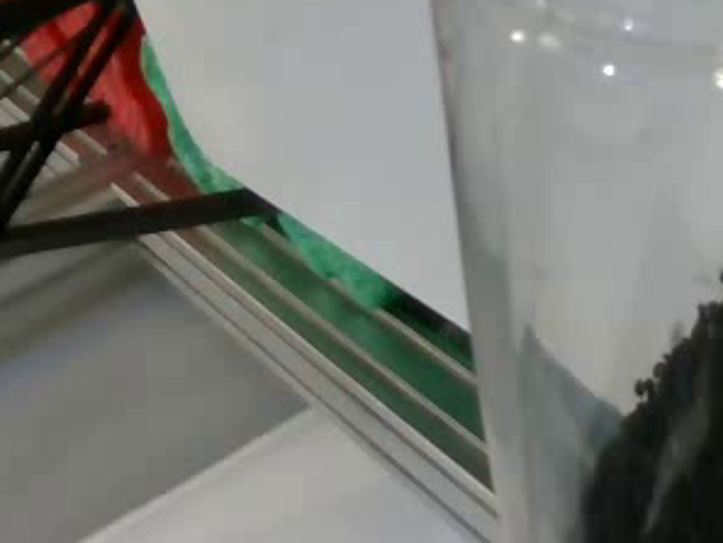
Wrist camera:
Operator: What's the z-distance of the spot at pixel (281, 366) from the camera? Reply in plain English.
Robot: 923 mm or so.
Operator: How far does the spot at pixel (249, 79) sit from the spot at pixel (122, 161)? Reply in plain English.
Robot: Approximately 454 mm.
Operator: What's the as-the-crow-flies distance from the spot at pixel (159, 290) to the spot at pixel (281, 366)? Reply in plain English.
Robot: That's roughly 196 mm.
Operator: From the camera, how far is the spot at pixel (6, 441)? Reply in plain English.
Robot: Close to 993 mm.
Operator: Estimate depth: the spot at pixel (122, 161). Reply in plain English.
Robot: Its depth is about 1112 mm.
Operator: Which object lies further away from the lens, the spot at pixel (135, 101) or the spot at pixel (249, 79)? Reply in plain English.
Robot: The spot at pixel (135, 101) sits farther back.
